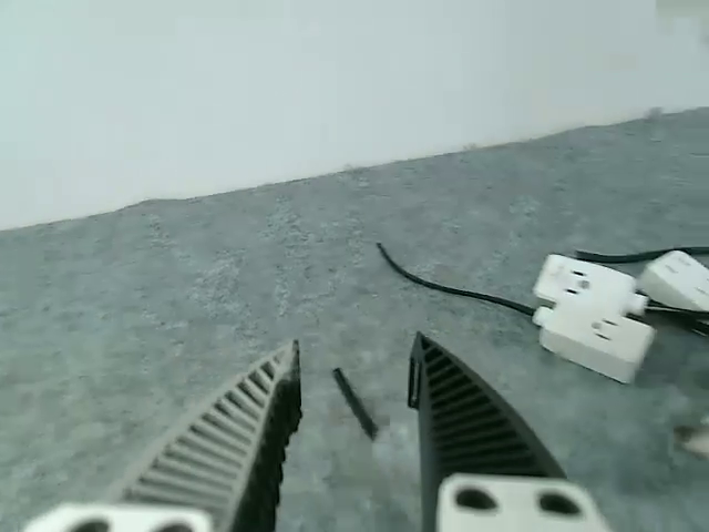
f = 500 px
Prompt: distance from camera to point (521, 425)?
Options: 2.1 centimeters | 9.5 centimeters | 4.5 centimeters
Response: 9.5 centimeters

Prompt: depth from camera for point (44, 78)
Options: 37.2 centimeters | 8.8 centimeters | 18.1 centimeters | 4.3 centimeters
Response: 37.2 centimeters

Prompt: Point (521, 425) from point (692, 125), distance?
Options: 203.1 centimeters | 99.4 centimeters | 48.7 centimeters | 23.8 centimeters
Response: 48.7 centimeters

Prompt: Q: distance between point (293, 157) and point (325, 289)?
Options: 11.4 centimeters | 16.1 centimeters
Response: 16.1 centimeters

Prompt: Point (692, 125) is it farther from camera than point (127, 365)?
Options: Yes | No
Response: Yes

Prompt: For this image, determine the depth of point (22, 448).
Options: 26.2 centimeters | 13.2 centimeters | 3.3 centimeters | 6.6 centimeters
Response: 26.2 centimeters

